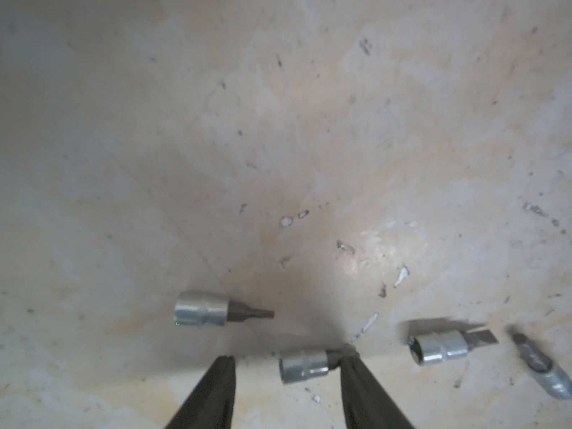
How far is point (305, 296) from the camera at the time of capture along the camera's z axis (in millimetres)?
88

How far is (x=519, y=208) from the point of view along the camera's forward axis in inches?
3.29

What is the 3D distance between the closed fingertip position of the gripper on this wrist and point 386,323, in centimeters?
4.4

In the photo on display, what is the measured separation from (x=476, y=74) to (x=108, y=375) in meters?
0.16

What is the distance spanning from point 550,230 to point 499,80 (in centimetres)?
5.4

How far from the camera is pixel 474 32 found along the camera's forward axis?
2.68 inches

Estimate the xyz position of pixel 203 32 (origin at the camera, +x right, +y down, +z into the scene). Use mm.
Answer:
(-22, -45, 64)

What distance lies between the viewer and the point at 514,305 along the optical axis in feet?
0.31

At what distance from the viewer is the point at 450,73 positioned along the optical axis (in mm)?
71

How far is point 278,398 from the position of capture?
101 mm

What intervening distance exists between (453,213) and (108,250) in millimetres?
117

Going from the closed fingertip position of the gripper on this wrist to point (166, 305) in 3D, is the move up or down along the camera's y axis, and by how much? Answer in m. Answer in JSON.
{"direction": "up", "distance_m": 0.022}

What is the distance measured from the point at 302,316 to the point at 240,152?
6.0 centimetres

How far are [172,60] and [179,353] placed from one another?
0.311ft

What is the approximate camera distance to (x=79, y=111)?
0.219ft

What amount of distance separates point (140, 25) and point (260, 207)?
0.180 feet

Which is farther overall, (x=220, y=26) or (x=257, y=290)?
(x=257, y=290)

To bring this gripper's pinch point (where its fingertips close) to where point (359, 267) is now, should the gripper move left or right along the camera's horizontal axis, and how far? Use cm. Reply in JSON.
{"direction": "right", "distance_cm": 2.9}

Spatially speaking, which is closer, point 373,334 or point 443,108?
point 443,108

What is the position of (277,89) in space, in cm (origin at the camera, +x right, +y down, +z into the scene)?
(-0.2, -3.3, 6.9)

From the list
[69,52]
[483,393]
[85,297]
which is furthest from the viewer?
[483,393]

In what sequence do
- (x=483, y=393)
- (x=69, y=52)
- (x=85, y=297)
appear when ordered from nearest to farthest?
1. (x=69, y=52)
2. (x=85, y=297)
3. (x=483, y=393)

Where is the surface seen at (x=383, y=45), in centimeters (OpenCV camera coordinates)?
(2.6, -4.3, 6.8)

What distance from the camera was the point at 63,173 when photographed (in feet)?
0.23

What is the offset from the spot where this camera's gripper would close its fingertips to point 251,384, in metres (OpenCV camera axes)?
(-0.012, 0.013, 0.005)

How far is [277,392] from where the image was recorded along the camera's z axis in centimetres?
10.0

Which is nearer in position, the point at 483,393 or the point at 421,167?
the point at 421,167
